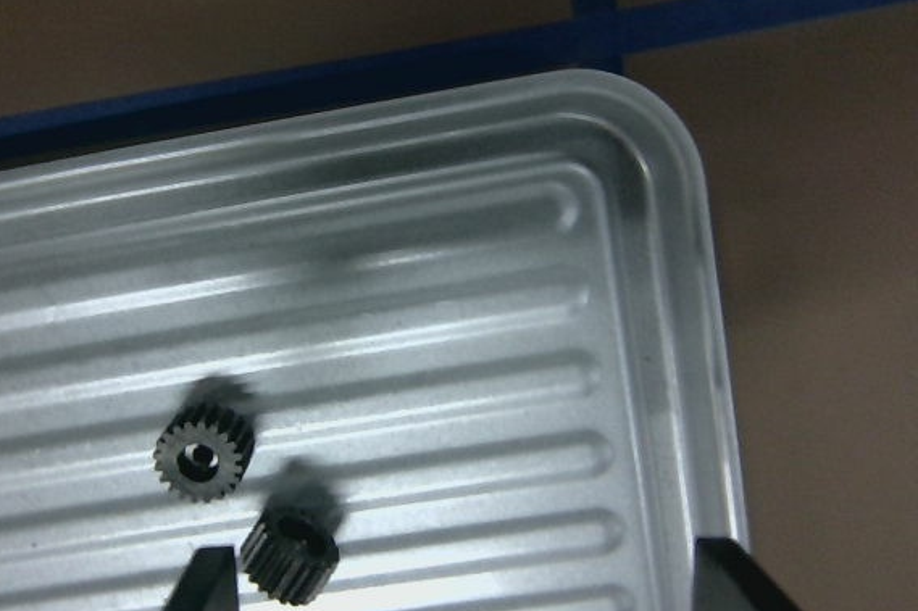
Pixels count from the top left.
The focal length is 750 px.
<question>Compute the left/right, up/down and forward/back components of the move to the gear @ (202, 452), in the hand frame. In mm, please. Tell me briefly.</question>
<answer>I'd say 60 mm left, 17 mm up and 21 mm forward.</answer>
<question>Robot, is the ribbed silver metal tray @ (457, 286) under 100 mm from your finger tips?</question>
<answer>yes</answer>
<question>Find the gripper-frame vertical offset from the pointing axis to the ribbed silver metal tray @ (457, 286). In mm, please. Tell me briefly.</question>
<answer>Move the gripper 57 mm up.</answer>
